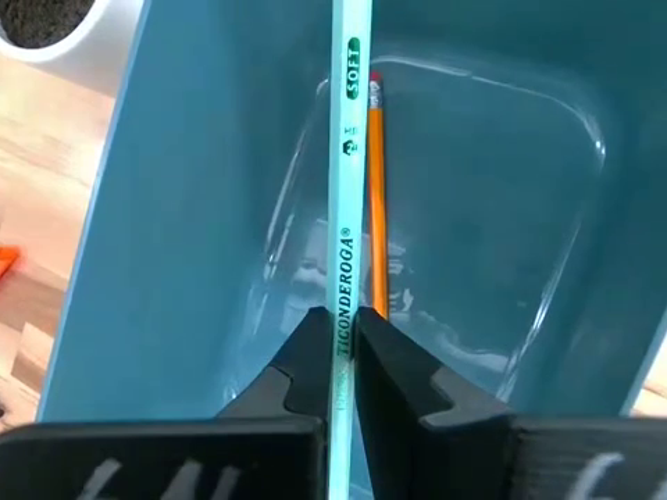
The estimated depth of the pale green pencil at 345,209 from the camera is 3.8 inches.
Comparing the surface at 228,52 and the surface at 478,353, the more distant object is the surface at 478,353.
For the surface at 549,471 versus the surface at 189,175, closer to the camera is the surface at 549,471.
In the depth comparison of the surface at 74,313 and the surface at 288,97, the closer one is the surface at 74,313.
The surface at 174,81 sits 6.3 inches from the camera.
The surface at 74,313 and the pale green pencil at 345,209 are 4.5 inches apart.
